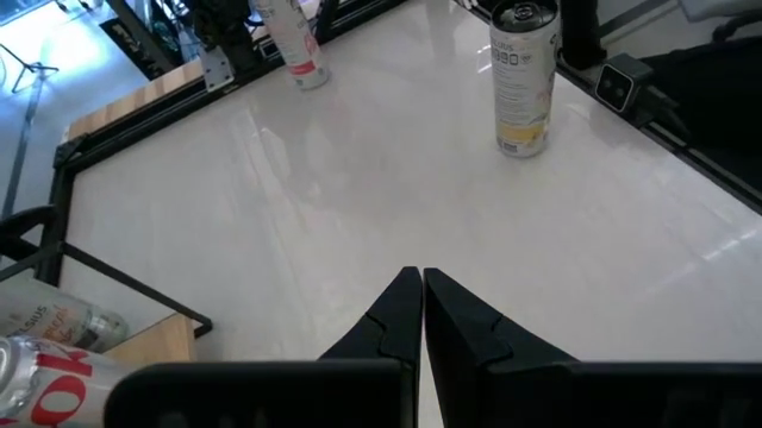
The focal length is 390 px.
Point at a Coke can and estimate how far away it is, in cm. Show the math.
Location: (300, 51)
Opposite edges: (278, 47), (310, 28)
Span in pixels = sqrt((310 - 278)^2 + (47 - 28)^2) = 37 px
Real span: about 5.4 cm
Distance = focal length * real span / span in pixels = 390 * 5.4 / 37 = 56.9 cm
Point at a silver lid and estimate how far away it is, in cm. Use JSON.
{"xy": [17, 350], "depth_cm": 25.7}
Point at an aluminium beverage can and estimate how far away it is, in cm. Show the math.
Location: (525, 25)
Opposite edges: (493, 78), (554, 78)
Span in pixels = 554 - 493 = 61 px
Real span: about 5.4 cm
Distance = focal length * real span / span in pixels = 390 * 5.4 / 61 = 34.5 cm
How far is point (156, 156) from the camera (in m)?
0.633
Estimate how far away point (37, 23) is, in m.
3.473
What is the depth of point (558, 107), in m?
0.466
